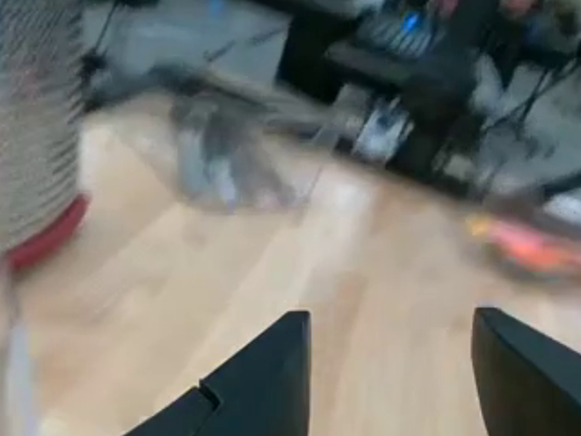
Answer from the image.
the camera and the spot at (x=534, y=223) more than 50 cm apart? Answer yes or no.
yes
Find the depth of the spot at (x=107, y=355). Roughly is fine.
Depth: 36 cm.
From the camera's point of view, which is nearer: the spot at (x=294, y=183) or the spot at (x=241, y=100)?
Going with the spot at (x=294, y=183).
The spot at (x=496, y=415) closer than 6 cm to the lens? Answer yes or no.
no
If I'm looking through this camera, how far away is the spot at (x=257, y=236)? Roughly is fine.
54 cm or so.
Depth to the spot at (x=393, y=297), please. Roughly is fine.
The camera is 51 cm from the spot at (x=393, y=297).
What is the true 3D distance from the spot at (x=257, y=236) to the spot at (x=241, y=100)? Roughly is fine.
Around 34 cm, point to point.
